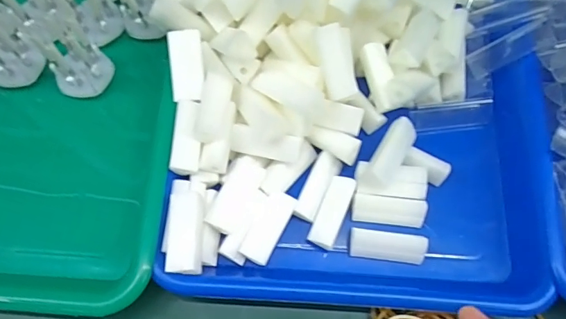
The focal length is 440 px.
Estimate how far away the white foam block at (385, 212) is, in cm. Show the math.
Opposite edges: (352, 206), (426, 215)
Real span ≈ 4.9 cm
Span in pixels = √((426 - 352)² + (215 - 206)²) = 75 px
Depth = focal length · real span / span in pixels = 440 · 4.9 / 75 = 28.7 cm
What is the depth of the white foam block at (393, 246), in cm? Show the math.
Opposite edges: (349, 241), (427, 251)
Real span ≈ 4.9 cm
Span in pixels = √((427 - 349)² + (251 - 241)²) = 79 px
Depth = focal length · real span / span in pixels = 440 · 4.9 / 79 = 27.3 cm
